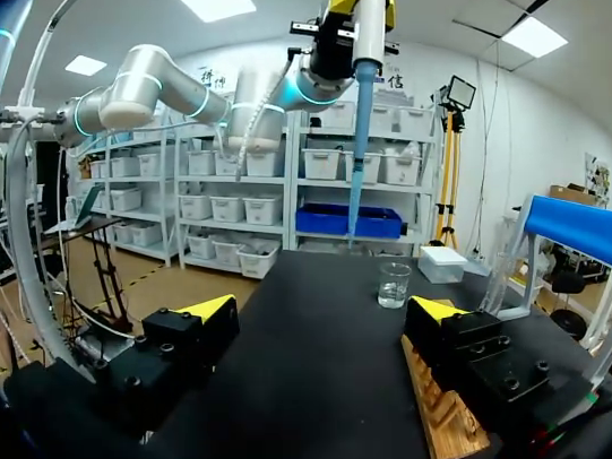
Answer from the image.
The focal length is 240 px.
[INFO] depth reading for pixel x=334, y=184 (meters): 1.8
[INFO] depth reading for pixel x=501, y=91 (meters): 1.8
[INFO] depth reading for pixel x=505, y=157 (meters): 2.0
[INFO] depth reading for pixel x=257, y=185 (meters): 2.4
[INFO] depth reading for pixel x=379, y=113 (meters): 1.7
